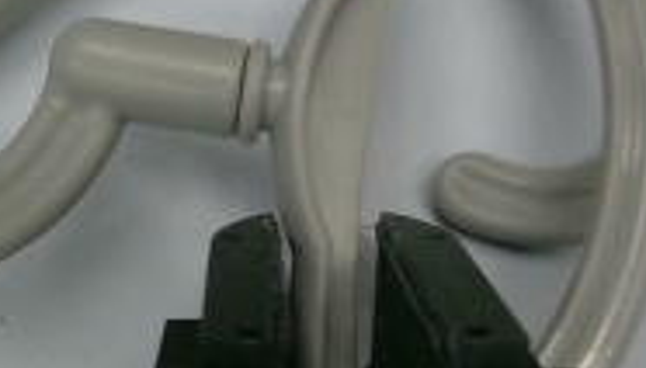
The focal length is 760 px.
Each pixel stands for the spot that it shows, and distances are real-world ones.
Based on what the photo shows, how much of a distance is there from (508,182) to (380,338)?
0.125 feet

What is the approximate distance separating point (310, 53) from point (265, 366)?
0.121ft

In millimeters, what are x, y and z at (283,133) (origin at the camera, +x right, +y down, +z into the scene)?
(-5, -6, 86)

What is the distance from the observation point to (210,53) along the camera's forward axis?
86 mm

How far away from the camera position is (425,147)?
119mm

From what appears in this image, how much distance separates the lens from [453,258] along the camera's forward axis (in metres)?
0.08

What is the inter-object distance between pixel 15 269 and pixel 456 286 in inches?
2.67

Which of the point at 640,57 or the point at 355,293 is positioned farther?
the point at 640,57

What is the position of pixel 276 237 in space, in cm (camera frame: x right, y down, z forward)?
(-0.6, 0.6, 8.9)

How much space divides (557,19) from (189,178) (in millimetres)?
63

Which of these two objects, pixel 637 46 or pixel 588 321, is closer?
pixel 588 321

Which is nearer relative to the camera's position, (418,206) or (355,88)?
(355,88)

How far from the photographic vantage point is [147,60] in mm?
95

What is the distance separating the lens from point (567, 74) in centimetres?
12.3

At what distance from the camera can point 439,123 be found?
12.0cm

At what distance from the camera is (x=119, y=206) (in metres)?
0.11

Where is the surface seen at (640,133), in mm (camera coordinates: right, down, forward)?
(43, -7, 108)

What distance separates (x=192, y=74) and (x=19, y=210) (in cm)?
2.9

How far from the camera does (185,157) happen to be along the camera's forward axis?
4.56 inches

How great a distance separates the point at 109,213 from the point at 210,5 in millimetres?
37

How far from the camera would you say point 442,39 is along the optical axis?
0.402 ft
